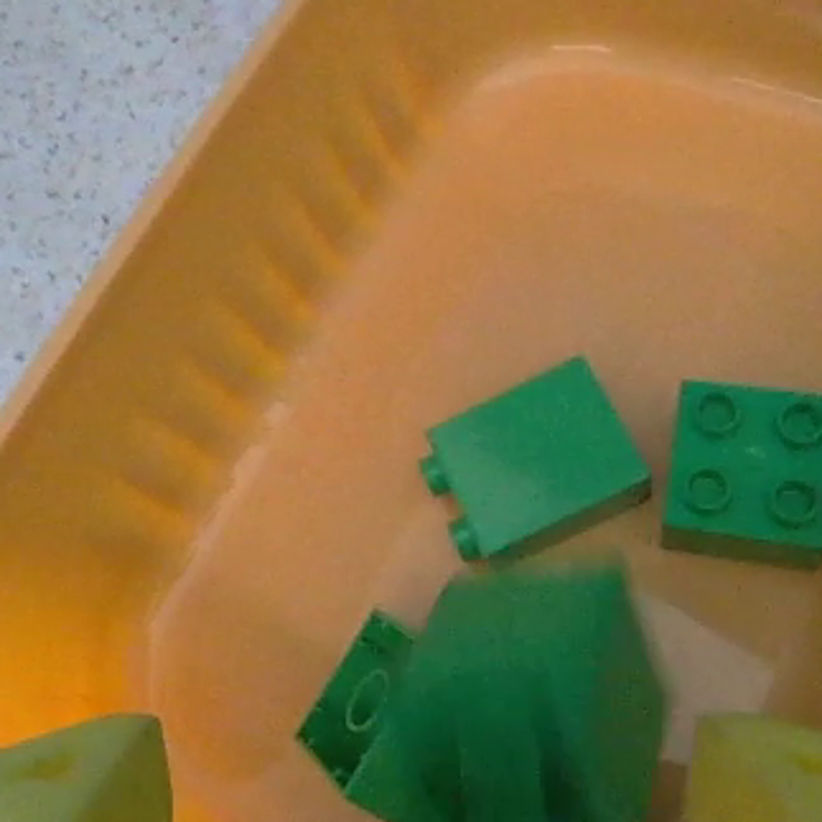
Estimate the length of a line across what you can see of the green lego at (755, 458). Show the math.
Actual size ≈ 3.4 cm
Endpoints: (745, 558), (763, 391)
Size in the image = √((763 - 745)² + (558 - 391)²) = 168 px
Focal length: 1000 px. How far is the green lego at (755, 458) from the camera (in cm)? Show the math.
Depth = focal length × actual size / size in the image = 1000 × 3.4 / 168 = 20.2 cm
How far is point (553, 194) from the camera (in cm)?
25.5
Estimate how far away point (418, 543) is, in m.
0.227
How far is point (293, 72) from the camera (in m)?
0.223
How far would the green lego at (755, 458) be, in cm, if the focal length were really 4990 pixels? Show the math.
Depth = focal length × actual size / size in the image = 4990 × 3.4 / 168 = 101.0 cm
